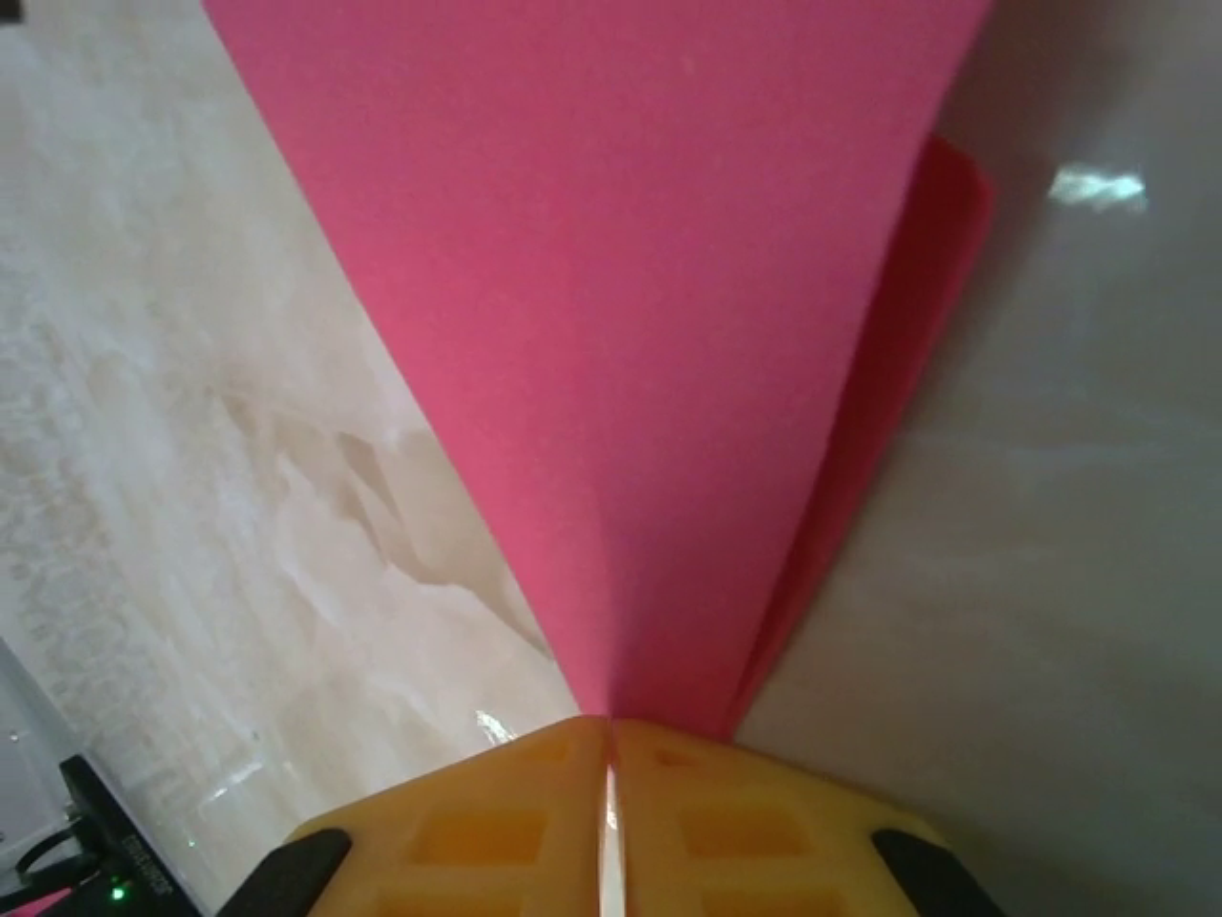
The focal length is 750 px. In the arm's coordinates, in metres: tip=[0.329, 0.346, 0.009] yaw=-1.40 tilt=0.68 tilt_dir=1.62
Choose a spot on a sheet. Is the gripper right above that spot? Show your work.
Sheet: at (631, 287)
Spot straight below the gripper: (617, 750)
Error right in the picture ≈ 0.005 m
Error up in the picture ≈ 0.057 m
Picture right, in the arm's axes = (cos(yaw), sin(yaw)) = (cos(-1.40), sin(-1.40)) = (0.170, -0.985)
Picture up, in the arm's axes = (-sin(yaw), cos(yaw)) = (0.985, 0.170)
Move = error right × picture right + error up × picture up = 0.005 × (0.170, -0.985) + 0.057 × (0.985, 0.170) = (0.057, 0.005) m
New position = tip + move = (0.329, 0.346) + (0.057, 0.005) = (0.386, 0.351) m
Distance to move = √(0.057² + 0.005²) = 0.057 m
Lined up (within 0.02 m)? 0.057 ≥ 0.02, so no
